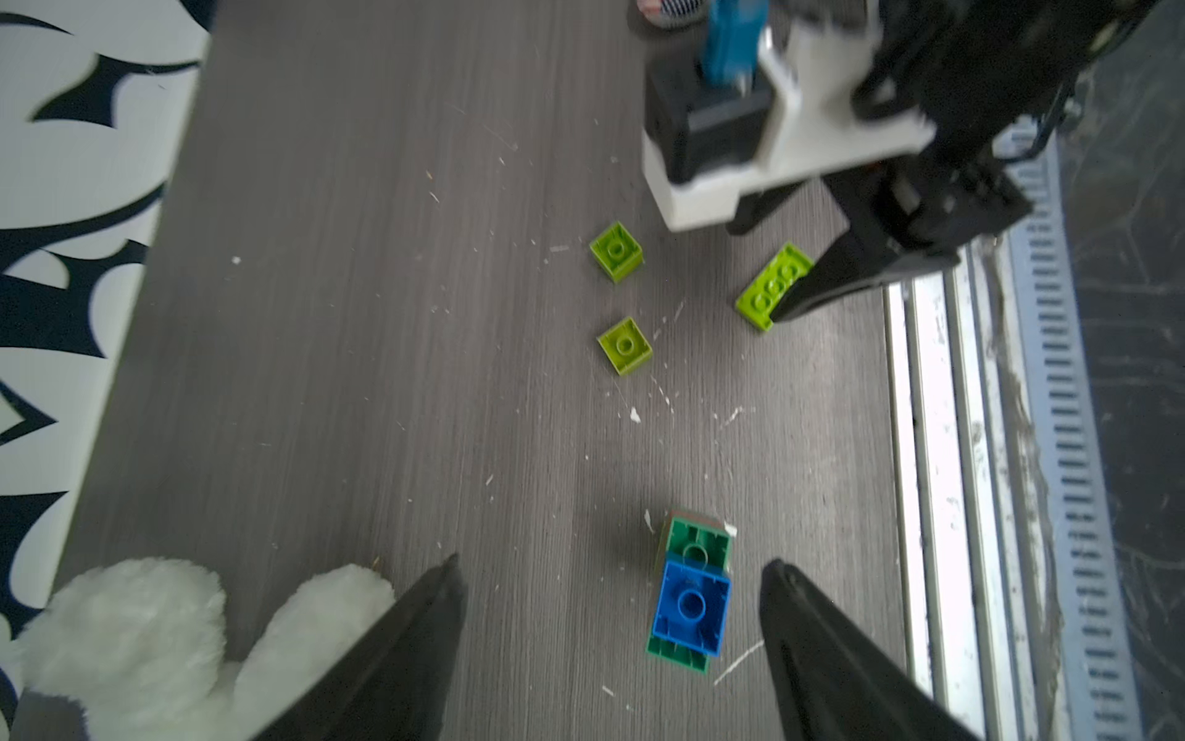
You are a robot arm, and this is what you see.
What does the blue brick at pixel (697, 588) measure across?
Approximately 3.2 cm
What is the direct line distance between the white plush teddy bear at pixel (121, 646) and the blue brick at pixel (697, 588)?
Approximately 31.3 cm
